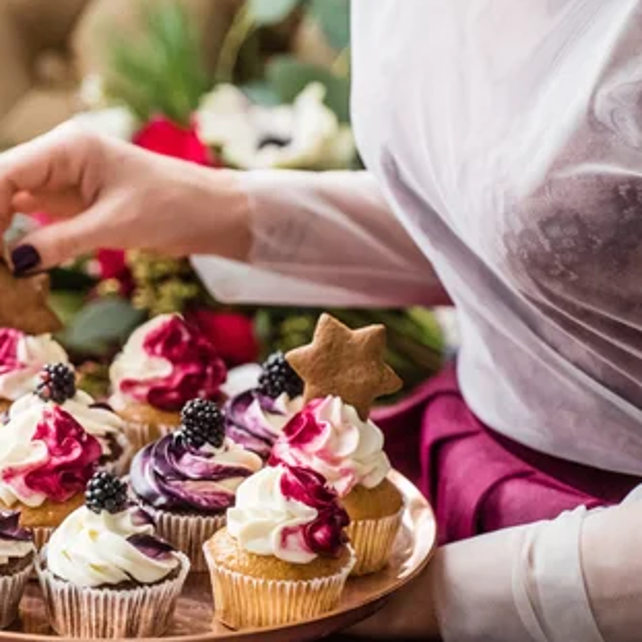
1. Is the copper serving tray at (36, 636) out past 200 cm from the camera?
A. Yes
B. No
B.
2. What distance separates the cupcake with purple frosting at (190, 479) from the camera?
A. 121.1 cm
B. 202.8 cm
A.
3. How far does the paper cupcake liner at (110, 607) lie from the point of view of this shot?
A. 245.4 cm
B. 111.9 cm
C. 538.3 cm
B.
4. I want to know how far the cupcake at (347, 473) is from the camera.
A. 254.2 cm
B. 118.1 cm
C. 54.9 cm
B.
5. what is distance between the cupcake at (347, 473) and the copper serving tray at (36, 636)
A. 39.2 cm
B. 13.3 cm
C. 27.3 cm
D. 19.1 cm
D.
